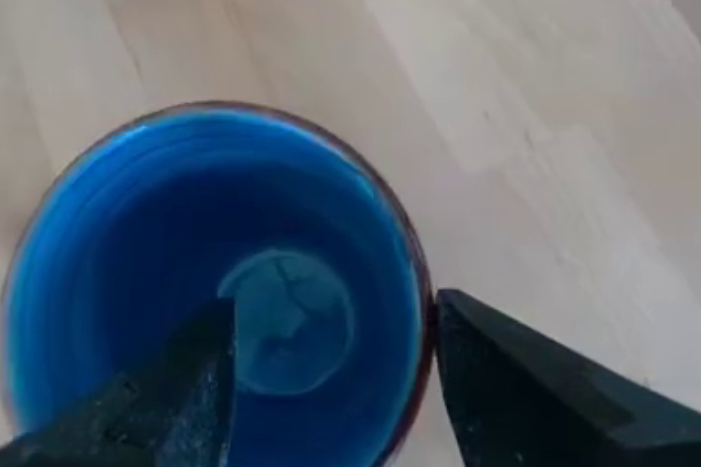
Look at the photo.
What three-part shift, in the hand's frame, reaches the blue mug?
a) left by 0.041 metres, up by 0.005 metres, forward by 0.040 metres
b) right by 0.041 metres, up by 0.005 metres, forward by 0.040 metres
a)
